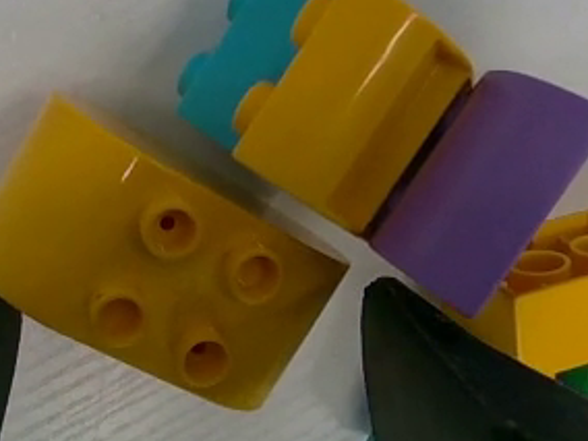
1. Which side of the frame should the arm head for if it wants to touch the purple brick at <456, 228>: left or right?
Right
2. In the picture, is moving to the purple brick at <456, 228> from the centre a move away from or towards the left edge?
Away from
